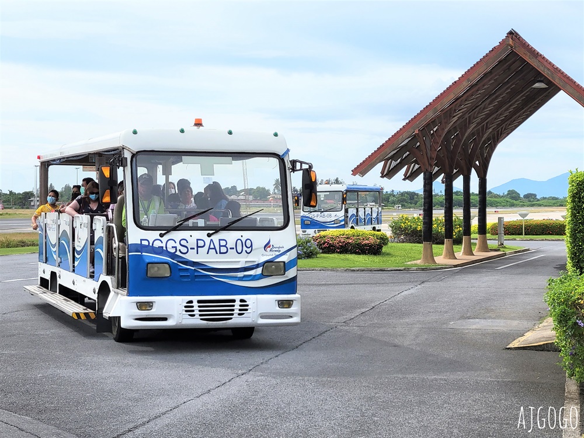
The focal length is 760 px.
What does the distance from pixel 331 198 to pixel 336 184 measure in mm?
825

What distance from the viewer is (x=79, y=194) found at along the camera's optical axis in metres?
12.6

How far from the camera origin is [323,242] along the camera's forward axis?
27719 millimetres

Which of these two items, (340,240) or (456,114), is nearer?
(456,114)

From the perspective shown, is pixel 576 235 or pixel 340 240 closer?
pixel 576 235

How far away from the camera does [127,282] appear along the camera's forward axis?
31.3ft

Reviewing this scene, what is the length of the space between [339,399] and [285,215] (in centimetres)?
358

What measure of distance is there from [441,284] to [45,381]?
40.4ft

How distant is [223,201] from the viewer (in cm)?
1003

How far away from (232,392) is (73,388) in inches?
61.3

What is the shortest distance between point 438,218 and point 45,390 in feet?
104

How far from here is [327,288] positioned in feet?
56.1

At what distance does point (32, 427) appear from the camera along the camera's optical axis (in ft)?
20.0

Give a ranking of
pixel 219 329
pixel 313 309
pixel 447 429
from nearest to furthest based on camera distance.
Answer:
1. pixel 447 429
2. pixel 219 329
3. pixel 313 309

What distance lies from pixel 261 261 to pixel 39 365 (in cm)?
298

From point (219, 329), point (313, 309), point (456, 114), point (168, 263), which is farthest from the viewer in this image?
point (456, 114)

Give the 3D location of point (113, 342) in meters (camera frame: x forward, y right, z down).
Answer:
(10.15, -2.38, 1.65)

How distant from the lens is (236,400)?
7039mm

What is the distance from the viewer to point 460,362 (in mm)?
8945

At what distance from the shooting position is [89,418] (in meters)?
6.39

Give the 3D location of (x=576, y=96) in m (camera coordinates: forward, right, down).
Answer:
(19.22, 7.19, -3.11)

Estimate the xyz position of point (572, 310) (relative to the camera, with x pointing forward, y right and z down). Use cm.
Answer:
(712, 263, 86)

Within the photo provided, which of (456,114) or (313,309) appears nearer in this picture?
(313,309)
